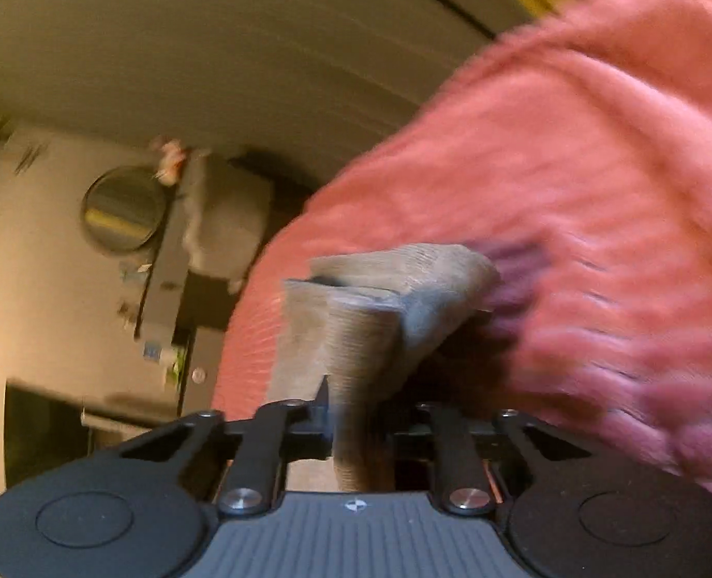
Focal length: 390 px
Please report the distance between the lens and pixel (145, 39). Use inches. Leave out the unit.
33.2
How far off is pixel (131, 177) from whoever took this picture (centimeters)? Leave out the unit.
167.7
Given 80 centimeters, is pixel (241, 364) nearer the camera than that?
yes
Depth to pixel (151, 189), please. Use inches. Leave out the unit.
67.6
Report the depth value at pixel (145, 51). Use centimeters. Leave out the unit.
90.1
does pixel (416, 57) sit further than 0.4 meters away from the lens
yes
